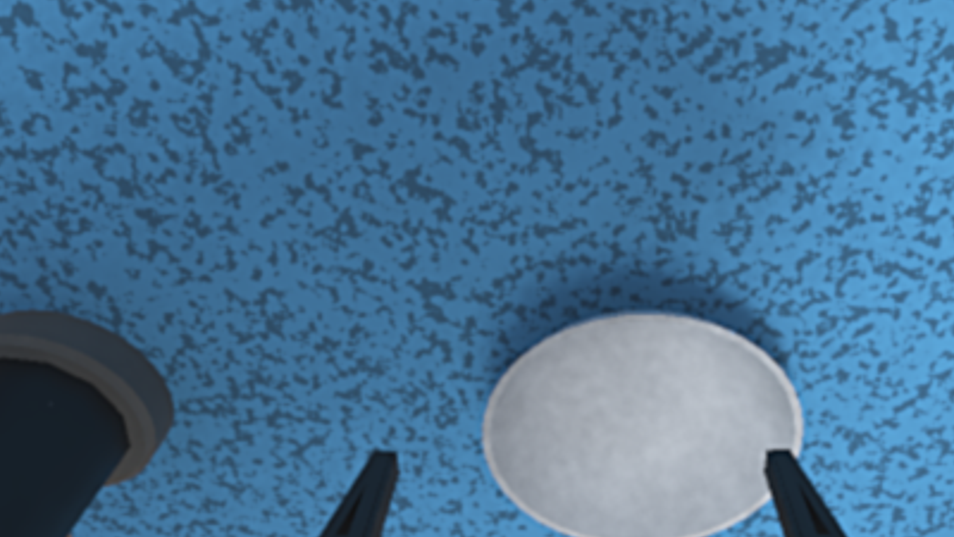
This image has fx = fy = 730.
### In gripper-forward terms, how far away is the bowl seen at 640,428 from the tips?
15.8 centimeters

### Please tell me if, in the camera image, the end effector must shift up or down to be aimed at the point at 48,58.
up

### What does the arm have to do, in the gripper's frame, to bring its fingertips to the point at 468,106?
left by 3.9 centimeters / up by 2.1 centimeters / forward by 15.3 centimeters

